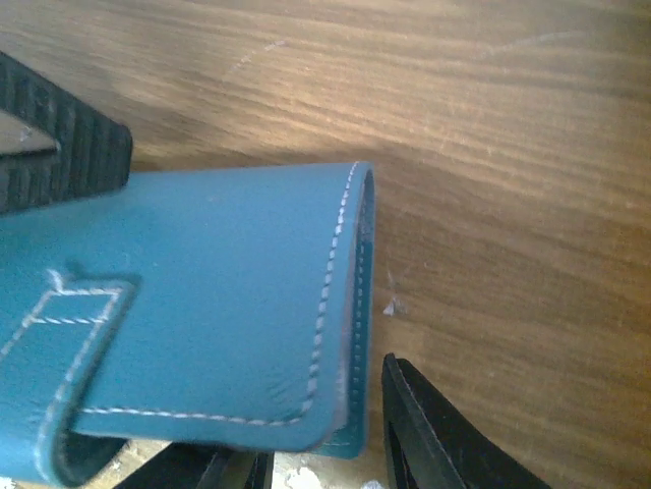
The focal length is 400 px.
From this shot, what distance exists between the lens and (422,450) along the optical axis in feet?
0.215

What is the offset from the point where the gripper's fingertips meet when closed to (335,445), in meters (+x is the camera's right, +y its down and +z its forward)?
(0.002, 0.021, 0.011)

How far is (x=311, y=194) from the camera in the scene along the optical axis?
0.280 feet

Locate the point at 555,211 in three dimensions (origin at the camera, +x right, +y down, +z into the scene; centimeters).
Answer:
(6.0, -0.9, 10.4)

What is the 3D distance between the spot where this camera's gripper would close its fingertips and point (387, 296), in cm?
3.0

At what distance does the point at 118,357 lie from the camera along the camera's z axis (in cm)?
6.5

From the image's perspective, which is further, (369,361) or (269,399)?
(369,361)

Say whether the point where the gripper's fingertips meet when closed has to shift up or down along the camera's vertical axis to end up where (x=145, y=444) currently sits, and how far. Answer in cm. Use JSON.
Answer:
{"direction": "down", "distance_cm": 2.9}

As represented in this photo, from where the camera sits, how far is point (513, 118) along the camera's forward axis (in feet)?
0.360

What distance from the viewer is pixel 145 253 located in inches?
3.20

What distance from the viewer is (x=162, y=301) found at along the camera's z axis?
0.071 metres

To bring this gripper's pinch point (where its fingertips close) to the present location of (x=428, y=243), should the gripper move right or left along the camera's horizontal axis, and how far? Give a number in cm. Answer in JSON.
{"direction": "right", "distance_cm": 2.8}

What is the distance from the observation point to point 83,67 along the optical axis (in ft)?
0.486

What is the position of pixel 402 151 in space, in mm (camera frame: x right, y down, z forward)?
(22, -28, 116)

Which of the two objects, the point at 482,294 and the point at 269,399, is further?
the point at 482,294

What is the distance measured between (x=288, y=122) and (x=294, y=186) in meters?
0.045

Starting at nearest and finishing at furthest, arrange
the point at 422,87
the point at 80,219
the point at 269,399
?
the point at 269,399 → the point at 80,219 → the point at 422,87

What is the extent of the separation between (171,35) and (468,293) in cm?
13.3

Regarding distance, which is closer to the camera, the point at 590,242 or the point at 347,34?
the point at 590,242

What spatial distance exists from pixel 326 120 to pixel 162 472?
10.0cm

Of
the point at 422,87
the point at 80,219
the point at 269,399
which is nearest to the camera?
the point at 269,399

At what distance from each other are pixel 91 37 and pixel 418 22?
0.121 meters

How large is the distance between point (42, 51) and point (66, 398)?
0.502ft

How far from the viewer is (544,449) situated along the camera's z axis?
0.321ft

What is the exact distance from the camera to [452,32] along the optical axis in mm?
117

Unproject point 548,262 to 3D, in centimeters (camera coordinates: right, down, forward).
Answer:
(5.8, 0.4, 10.3)
